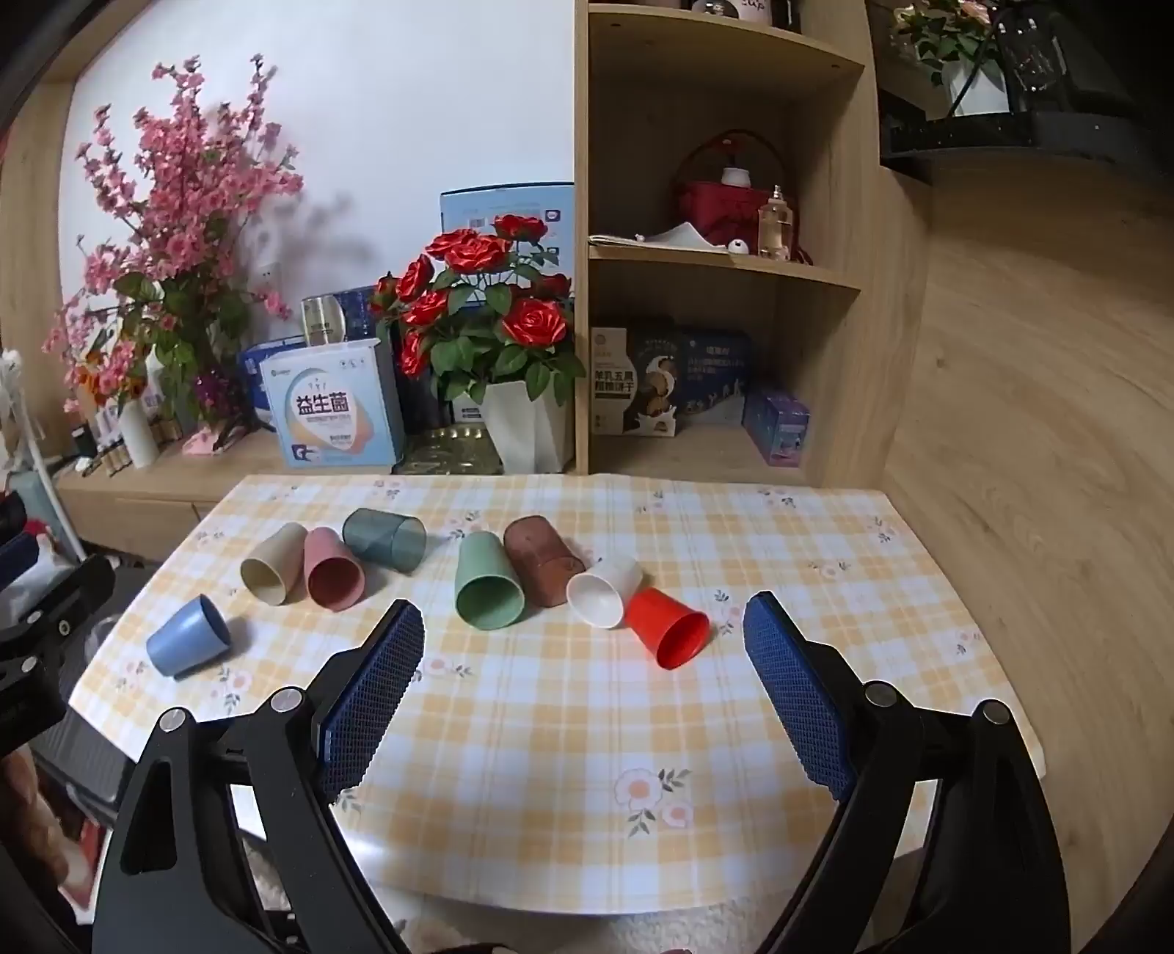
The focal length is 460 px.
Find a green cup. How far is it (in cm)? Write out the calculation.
Pixel: (491, 601)
Opposite edges: (490, 533), (490, 630)
Span in pixels = 630 − 533 = 97 px
Actual span ≈ 11.0 cm
Distance from the camera = focal length × actual span ÷ span in pixels = 460 × 11.0 ÷ 97 = 52.2 cm
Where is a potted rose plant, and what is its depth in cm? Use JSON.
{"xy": [483, 319], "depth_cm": 57.4}
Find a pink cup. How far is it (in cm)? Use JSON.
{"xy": [336, 581], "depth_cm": 49.8}
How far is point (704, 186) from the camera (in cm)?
65.8
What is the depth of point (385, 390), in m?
0.772
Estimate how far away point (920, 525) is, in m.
0.576
